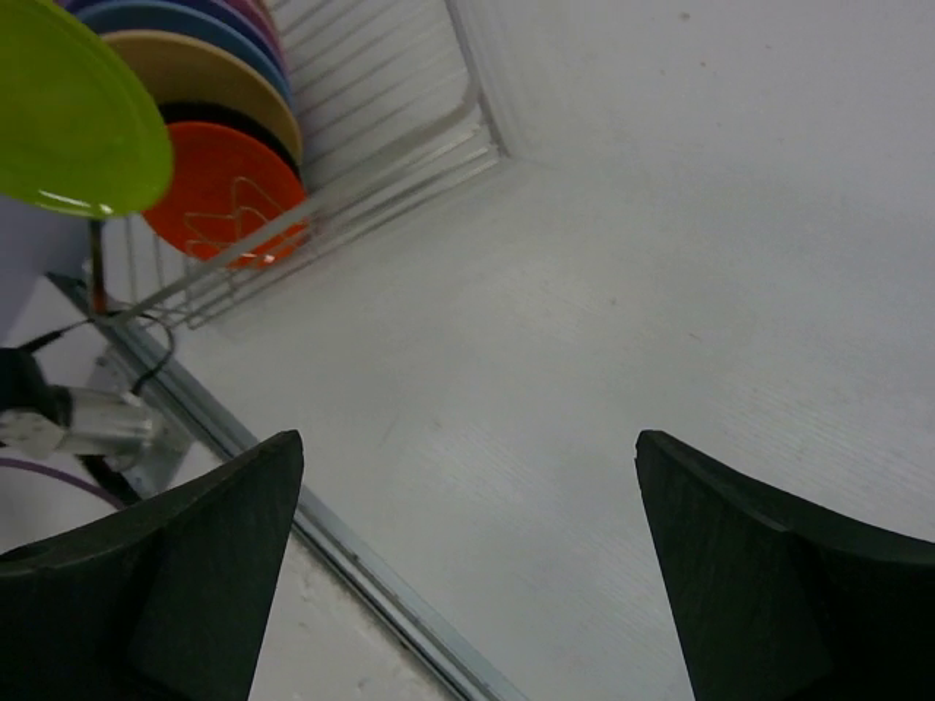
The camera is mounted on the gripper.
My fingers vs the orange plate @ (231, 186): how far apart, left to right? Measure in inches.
left 8.1 in
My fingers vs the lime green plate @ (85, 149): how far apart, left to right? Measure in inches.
left 8.7 in
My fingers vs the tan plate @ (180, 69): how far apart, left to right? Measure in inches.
left 8.7 in
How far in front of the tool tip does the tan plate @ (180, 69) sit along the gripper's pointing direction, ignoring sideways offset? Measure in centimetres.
37.7 cm
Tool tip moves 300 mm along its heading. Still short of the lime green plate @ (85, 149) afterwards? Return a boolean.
false
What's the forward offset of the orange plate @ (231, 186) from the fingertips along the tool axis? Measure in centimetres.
35.8 cm
